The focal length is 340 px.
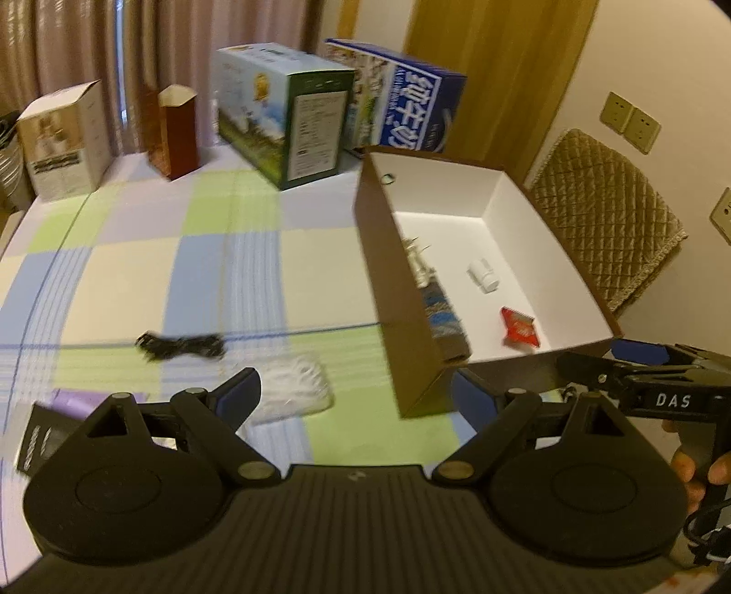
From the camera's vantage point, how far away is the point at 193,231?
0.44 metres

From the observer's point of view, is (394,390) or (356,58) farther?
(356,58)

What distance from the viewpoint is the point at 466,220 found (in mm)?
569

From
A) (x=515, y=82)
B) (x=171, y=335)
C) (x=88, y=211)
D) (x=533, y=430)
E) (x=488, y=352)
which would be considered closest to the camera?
(x=533, y=430)

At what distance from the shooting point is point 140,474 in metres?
0.05

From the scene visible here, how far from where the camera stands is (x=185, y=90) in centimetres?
45.7

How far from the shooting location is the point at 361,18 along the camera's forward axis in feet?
2.28

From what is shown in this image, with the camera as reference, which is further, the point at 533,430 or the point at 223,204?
the point at 223,204

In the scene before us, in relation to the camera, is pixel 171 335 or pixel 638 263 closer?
pixel 171 335

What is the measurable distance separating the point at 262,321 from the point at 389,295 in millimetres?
143

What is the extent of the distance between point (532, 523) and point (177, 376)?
345 mm

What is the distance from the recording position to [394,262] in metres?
0.34

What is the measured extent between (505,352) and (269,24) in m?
1.41

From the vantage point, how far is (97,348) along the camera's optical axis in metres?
0.30

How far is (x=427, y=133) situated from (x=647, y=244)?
517mm

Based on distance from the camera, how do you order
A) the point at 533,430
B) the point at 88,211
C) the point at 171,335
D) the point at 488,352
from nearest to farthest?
the point at 533,430 < the point at 171,335 < the point at 488,352 < the point at 88,211

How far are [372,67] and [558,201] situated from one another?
1.863ft

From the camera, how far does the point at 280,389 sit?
30.1cm

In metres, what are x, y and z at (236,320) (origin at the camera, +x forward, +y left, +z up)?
(0.365, 0.135, -0.035)

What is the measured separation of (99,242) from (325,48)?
54.2cm

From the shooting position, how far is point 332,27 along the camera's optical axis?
0.88m

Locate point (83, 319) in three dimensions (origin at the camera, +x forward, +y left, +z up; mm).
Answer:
(316, 334, -36)

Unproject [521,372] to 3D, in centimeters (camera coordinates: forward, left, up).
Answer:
(27.9, -15.0, -7.6)
